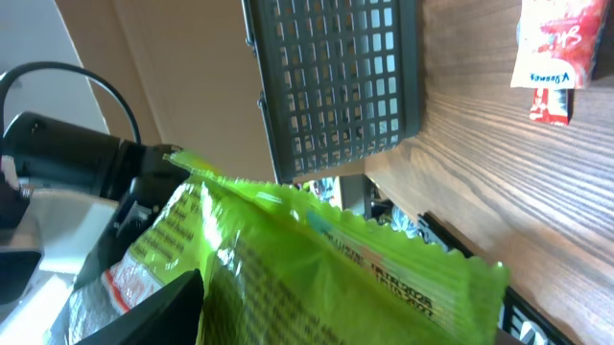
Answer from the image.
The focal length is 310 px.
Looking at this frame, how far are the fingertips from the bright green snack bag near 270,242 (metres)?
~0.017 metres

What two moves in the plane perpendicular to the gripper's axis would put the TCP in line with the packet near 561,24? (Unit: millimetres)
198 millimetres right, 76 millimetres up

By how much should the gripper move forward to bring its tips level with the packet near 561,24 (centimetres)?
~19.4 centimetres

